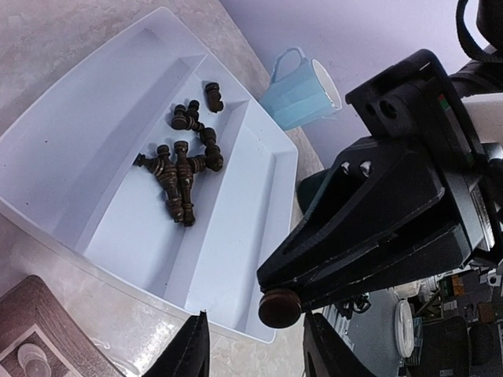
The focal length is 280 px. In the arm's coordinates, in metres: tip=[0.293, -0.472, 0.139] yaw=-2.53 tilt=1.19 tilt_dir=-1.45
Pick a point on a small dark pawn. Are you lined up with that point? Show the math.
Small dark pawn: at (214, 97)
Where the gripper would land if lowered vertically: (255, 325)
Error right in the image ≈ 0.059 m, ignoring height (the point only appears left of the landing spot because of the viewpoint)
Error up in the image ≈ 0.248 m
Image right, in the arm's axes = (cos(yaw), sin(yaw)) = (cos(-2.53), sin(-2.53)) = (-0.819, -0.574)
Image up, in the arm's axes = (-sin(yaw), cos(yaw)) = (0.574, -0.819)
Move = error right · image right + error up · image up = 0.059 · (-0.819, -0.574) + 0.248 · (0.574, -0.819) = (0.094, -0.237) m
Target = tip + move = (0.293, -0.472) + (0.094, -0.237) = (0.387, -0.709) m
Distance to move = √(0.094² + (-0.237)²) = 0.255 m
Lined up (within 0.02 m)? 0.255 ≥ 0.02, so no
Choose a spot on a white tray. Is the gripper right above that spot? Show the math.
White tray: at (72, 190)
Where the gripper would land if lowered vertically: (255, 325)
Error right in the image ≈ -0.053 m
Error up in the image ≈ 0.083 m
Image right, in the arm's axes = (cos(yaw), sin(yaw)) = (cos(-2.53), sin(-2.53)) = (-0.819, -0.574)
Image up, in the arm's axes = (-sin(yaw), cos(yaw)) = (0.574, -0.819)
Move = error right · image right + error up · image up = -0.053 · (-0.819, -0.574) + 0.083 · (0.574, -0.819) = (0.091, -0.038) m
Target = tip + move = (0.293, -0.472) + (0.091, -0.038) = (0.384, -0.510) m
Distance to move = √(0.091² + (-0.038)²) = 0.099 m
Lined up (within 0.02 m)? 0.099 ≥ 0.02, so no
